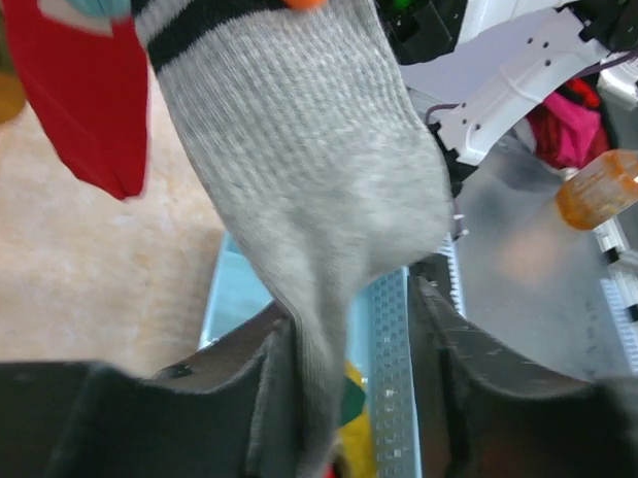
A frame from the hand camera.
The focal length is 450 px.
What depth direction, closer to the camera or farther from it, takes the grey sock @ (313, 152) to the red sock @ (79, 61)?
Farther.
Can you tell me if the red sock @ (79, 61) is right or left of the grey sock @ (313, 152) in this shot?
Left.
